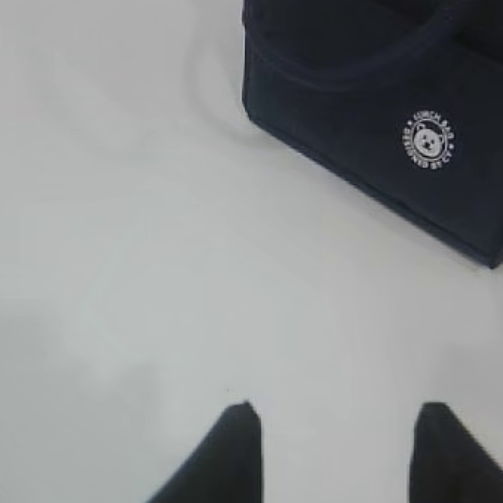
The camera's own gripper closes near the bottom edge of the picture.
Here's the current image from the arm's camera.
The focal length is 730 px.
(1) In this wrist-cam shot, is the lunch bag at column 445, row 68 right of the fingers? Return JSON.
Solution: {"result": true}
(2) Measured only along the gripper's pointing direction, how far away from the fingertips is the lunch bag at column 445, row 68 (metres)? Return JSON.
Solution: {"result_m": 0.286}
